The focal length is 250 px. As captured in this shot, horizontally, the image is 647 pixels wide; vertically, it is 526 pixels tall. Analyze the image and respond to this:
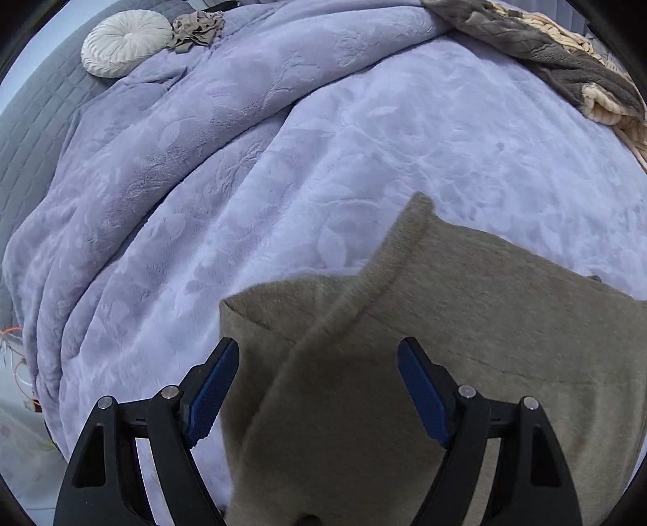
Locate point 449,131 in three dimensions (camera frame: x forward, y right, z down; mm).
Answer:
(161, 111, -122)

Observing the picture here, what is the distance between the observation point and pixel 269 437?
0.395ft

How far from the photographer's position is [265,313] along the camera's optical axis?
0.493 ft

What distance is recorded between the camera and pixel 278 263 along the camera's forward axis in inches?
6.89

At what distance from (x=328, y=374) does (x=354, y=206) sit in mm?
111

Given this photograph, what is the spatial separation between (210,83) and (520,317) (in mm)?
331

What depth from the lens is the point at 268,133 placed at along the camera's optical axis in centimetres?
22.0

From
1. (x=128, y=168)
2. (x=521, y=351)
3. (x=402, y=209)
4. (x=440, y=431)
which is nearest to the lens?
(x=440, y=431)

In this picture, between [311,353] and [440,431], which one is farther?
[311,353]

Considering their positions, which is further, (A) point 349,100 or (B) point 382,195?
(A) point 349,100

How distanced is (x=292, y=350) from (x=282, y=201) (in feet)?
0.374

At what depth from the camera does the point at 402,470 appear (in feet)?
0.348

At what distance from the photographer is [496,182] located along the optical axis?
140 mm

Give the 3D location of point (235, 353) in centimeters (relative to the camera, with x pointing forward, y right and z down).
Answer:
(11.2, -3.9, 3.7)

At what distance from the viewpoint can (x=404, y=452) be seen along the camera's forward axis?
0.110 m

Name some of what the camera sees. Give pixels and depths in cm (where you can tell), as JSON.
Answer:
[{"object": "crumpled beige cloth", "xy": [198, 28]}, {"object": "round white cushion", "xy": [125, 42]}, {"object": "lilac blanket", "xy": [282, 141], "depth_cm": 20.2}, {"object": "garment", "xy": [464, 323], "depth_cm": 12.5}, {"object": "grey quilt", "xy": [36, 121]}]

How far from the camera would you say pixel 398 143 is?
0.171 m

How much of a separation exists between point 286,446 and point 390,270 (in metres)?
0.119
